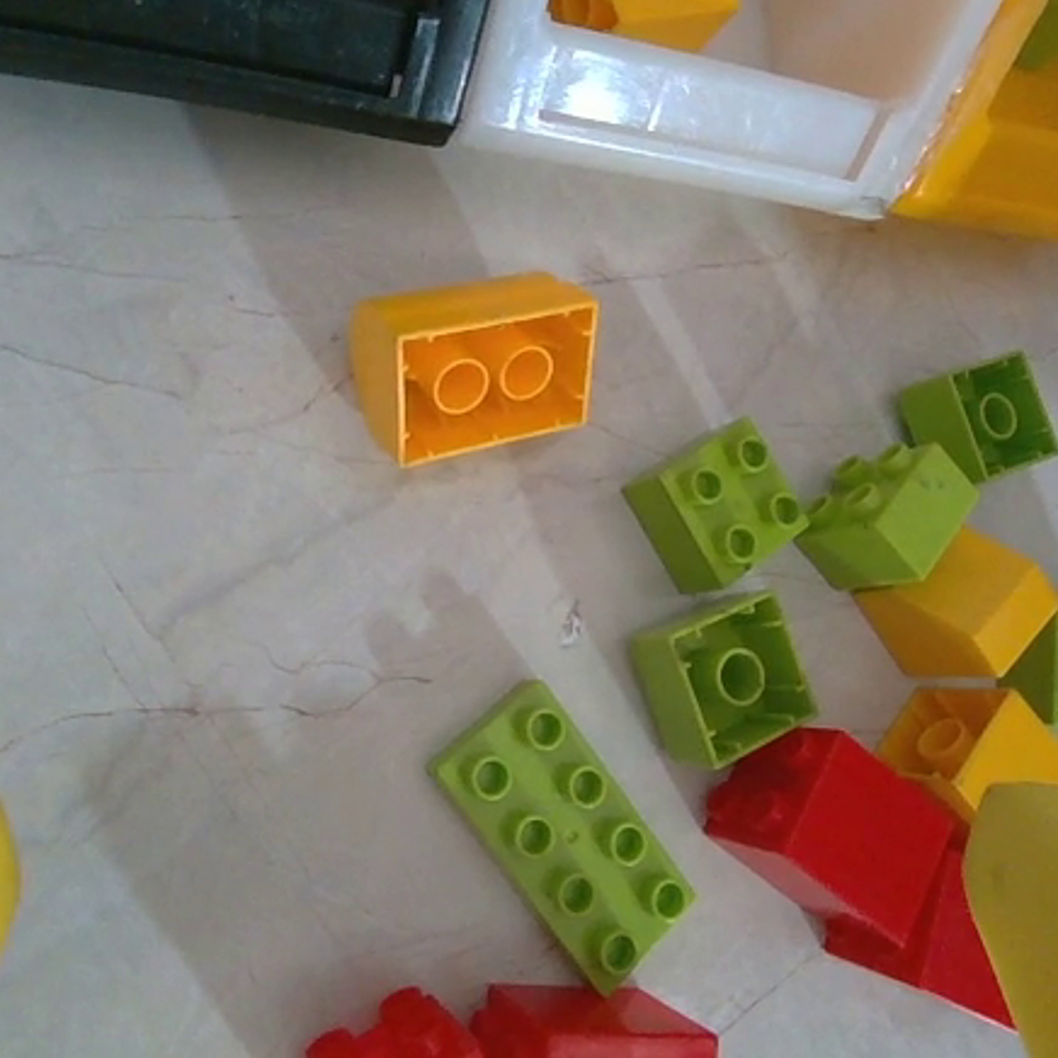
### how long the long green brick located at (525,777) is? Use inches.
approximately 2.5 inches

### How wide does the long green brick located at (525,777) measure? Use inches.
approximately 1.2 inches

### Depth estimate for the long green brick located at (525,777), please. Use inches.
approximately 8.2 inches

